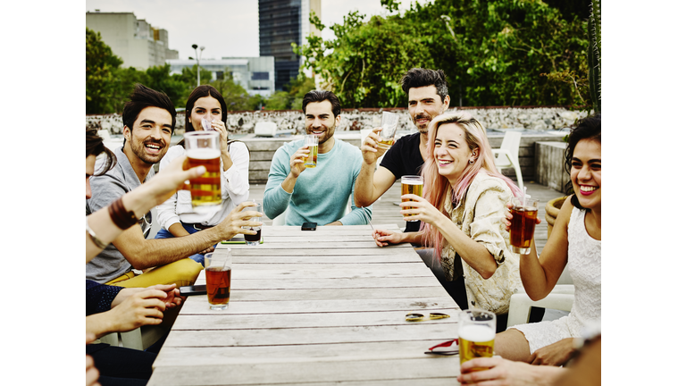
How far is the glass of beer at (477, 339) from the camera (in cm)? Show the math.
Endpoints: (475, 309), (475, 358)
Real size ≈ 11.2 cm
Apparent size = 358 - 309 = 49 px
Focal length ≈ 460 px
Depth = focal length × real size / apparent size = 460 × 11.2 / 49 = 105.1 cm
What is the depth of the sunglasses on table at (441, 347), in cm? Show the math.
Endpoints: (424, 352), (458, 345)
Real size ≈ 9.0 cm
Apparent size = √((458 - 424)² + (352 - 345)²) = 35 px
Depth = focal length × real size / apparent size = 460 × 9.0 / 35 = 118.3 cm
